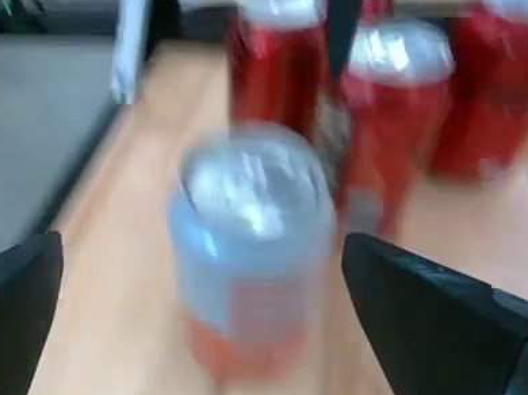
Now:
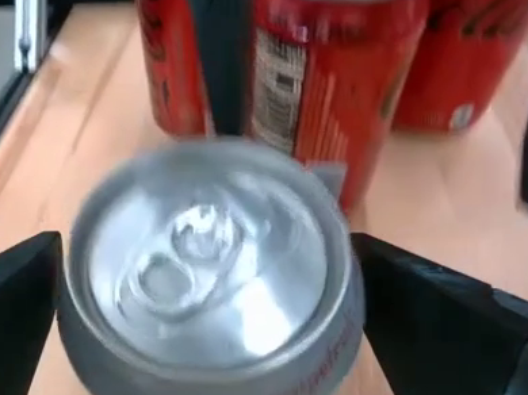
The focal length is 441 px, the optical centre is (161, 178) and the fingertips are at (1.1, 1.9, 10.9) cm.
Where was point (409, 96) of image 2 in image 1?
[445, 151]
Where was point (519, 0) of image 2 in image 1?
out of view
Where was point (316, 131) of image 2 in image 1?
[360, 176]
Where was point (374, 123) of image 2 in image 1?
[408, 172]
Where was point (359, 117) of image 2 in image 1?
[395, 167]
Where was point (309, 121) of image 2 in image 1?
[355, 167]
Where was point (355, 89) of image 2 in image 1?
[392, 147]
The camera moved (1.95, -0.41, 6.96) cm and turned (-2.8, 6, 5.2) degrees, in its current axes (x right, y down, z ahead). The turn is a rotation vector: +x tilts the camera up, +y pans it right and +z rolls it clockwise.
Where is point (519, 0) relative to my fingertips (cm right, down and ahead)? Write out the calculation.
Same point in image 1: out of view, so can't triangulate
Depth ≈ 19.9 cm
Right of the camera ≈ 16.3 cm
Down from the camera ≈ -8.1 cm
Offset = (right, down, depth) − fingertips = (16.3, -8.1, 19.9) − (1.1, 1.9, 10.9) = (15.2, -10.0, 9.0) cm
Between the fingers? no
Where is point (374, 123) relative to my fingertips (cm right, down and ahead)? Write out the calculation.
Same point in image 1: (408, 172)
Lens distortion: small
With the camera's turn undone = (408, 172) rotated by (2.8, -6, -5.2) degrees = (349, 132)
Disparity in x = 349 − 374 = -25 px
Pixels from centre = 349 − 161 = 188 px
Depth = (focal length × move right − pixels from centre × move ahead) ÷ disparity = (441 × 1.95 − 188 × 6.96) ÷ (-25) = (859.95 − 1308.48) ÷ (-25) = -448.53 ÷ (-25) = 17.9 cm
Right of the camera = (x − centre x) × depth ÷ focal length = (374 − 161) × 17.9 ÷ 441 = 8.6 cm
Down from the camera = (y − centre y) × depth ÷ focal length = (123 − 178) × 17.9 ÷ 441 = -2.2 cm
Offset = (right, down, depth) − fingertips = (8.6, -2.2, 17.9) − (1.1, 1.9, 10.9) = (7.5, -4.1, 7.0) cm
Between the fingers? no
